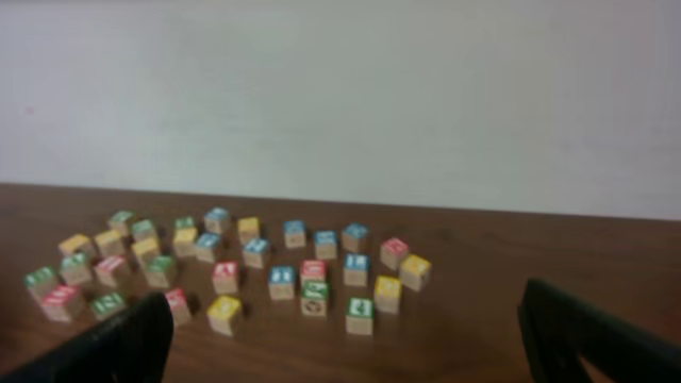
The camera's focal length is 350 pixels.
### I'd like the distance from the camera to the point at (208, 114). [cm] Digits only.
61.4

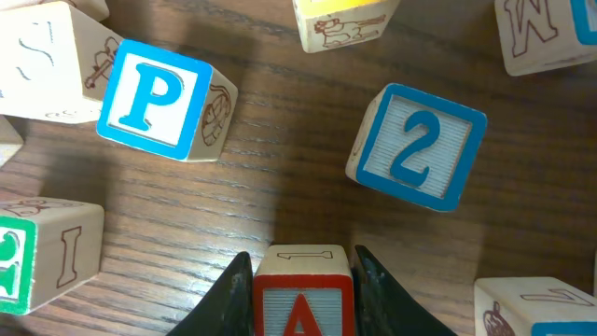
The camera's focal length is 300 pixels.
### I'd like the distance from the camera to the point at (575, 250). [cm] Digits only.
11.0

